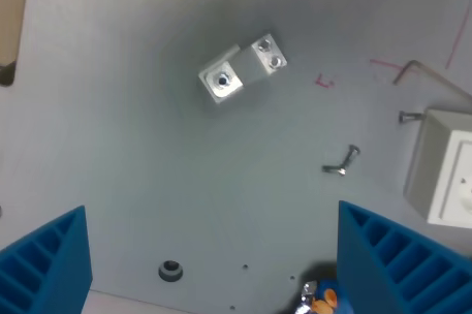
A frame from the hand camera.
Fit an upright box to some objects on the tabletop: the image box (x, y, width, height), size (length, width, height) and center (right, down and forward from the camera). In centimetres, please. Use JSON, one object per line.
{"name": "silver metal bracket", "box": [198, 34, 89, 69], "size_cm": [5.1, 2.5, 3.1], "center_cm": [0.3, -5.8, 39.7]}

